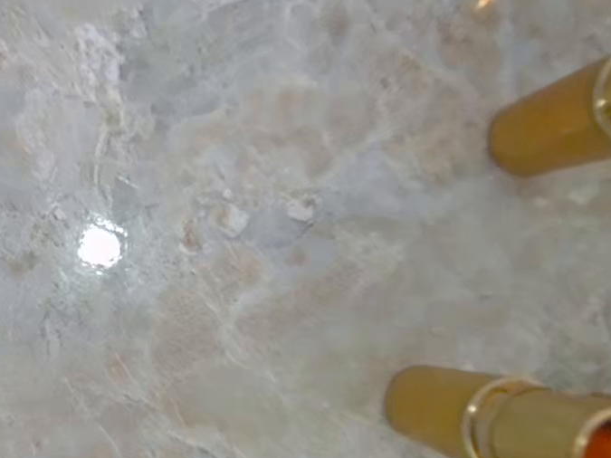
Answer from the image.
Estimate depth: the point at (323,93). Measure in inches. around 6.7 inches
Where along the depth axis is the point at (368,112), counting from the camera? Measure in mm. around 175 millimetres
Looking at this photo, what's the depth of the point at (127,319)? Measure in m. around 0.148 metres
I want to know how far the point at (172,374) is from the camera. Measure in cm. around 15.1 centimetres
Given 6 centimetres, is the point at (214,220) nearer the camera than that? no
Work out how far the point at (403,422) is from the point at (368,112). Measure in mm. around 72 millimetres
